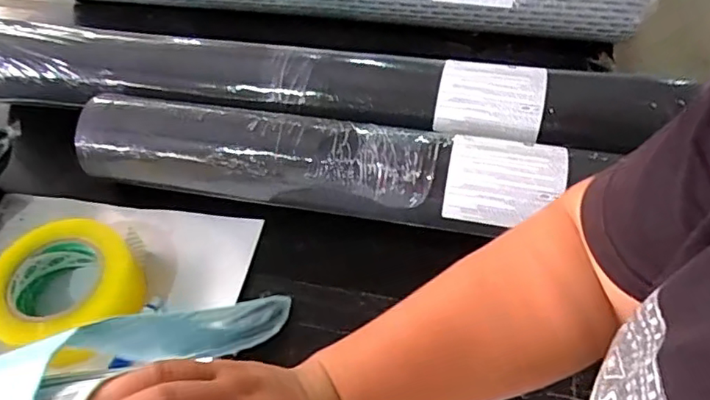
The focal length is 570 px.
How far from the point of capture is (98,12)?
836 mm

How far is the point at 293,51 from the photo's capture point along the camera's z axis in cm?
59.2

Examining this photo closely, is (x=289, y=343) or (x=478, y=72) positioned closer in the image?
(x=289, y=343)

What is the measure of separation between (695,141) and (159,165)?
1.536ft

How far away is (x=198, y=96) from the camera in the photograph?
59.6 centimetres

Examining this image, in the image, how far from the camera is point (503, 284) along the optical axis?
1.101ft

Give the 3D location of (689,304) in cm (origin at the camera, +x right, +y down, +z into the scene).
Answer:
(13.9, 4.3, 23.3)

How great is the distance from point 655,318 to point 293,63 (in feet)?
1.43

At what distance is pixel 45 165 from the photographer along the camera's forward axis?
0.68 m

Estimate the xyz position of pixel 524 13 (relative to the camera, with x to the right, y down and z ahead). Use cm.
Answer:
(20.7, -22.7, 68.3)

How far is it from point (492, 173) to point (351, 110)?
0.16 metres

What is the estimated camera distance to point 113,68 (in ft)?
1.99

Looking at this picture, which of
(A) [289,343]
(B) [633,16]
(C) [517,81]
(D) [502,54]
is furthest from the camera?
(D) [502,54]

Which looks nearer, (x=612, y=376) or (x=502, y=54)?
(x=612, y=376)

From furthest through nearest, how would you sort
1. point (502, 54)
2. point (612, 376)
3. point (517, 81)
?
point (502, 54), point (517, 81), point (612, 376)

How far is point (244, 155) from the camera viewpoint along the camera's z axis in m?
0.53

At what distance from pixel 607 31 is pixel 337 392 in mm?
569

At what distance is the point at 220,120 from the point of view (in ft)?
1.82

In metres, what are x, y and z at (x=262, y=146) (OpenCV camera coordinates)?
(-0.089, -0.051, 0.544)

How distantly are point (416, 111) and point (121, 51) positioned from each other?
337 millimetres

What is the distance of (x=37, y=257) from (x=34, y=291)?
31 mm

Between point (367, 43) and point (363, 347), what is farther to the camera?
point (367, 43)

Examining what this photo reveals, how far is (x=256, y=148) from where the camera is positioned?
21.50 inches
